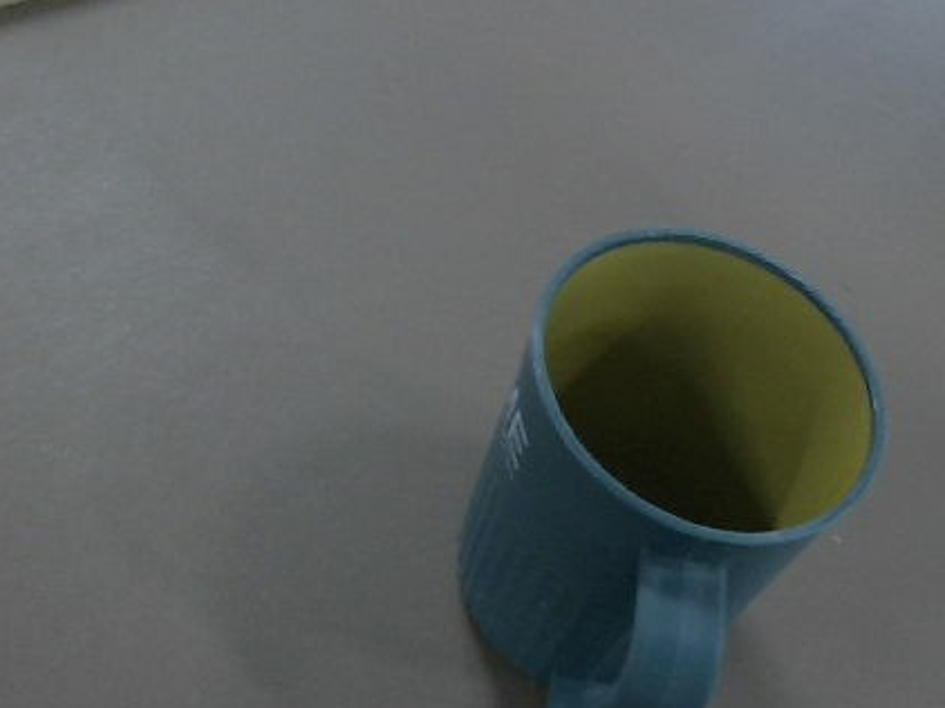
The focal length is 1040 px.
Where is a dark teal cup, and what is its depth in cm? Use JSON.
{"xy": [695, 424], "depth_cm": 27.8}
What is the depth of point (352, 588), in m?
0.266
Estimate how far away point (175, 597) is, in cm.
25.1
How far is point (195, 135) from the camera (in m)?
0.345
